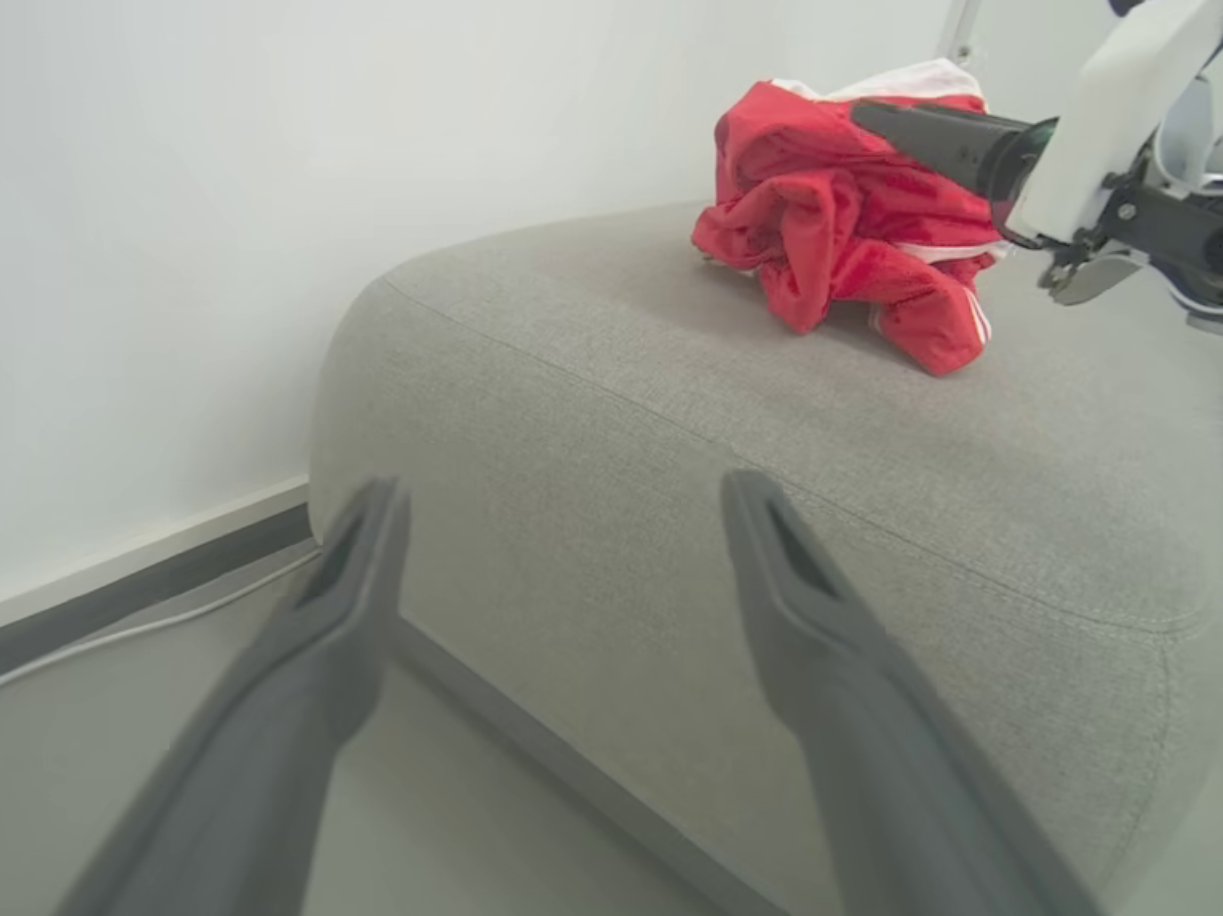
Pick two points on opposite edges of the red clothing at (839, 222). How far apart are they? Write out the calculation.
True size ≈ 19.7 cm
Edges: (721, 120), (982, 346)
Size in pixels = sqrt((982 - 721)^2 + (346 - 120)^2) = 345 px
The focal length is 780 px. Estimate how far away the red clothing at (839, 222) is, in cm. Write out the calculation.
Distance from the camera = focal length * true size / size in pixels = 780 * 19.7 / 345 = 44.5 cm
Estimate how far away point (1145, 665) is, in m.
0.317
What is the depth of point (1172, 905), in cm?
57.8
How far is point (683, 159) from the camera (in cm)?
104.3
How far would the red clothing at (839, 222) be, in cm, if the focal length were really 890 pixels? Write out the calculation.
Distance from the camera = focal length * true size / size in pixels = 890 * 19.7 / 345 = 50.8 cm
